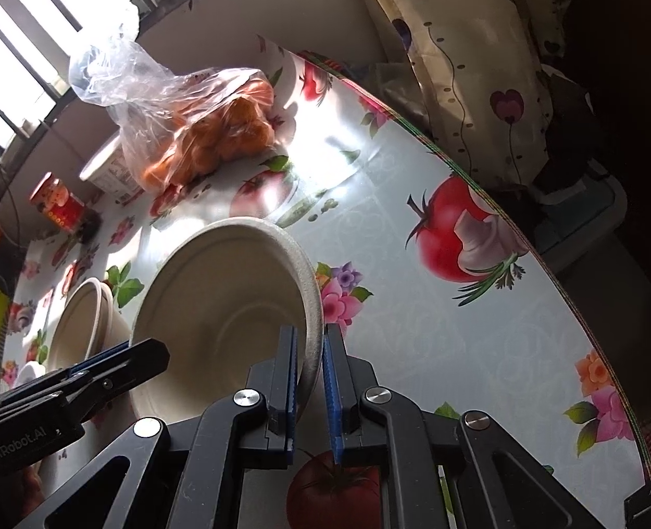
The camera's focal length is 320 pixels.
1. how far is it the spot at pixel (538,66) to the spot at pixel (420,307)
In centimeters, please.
34.2 centimeters.
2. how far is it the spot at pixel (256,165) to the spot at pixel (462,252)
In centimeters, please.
22.9 centimeters.
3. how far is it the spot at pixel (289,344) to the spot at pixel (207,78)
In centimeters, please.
38.7 centimeters.
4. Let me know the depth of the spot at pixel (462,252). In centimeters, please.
17.3 centimeters.
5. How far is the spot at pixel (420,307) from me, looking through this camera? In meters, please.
0.170 meters.
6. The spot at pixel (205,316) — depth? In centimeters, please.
18.7 centimeters.
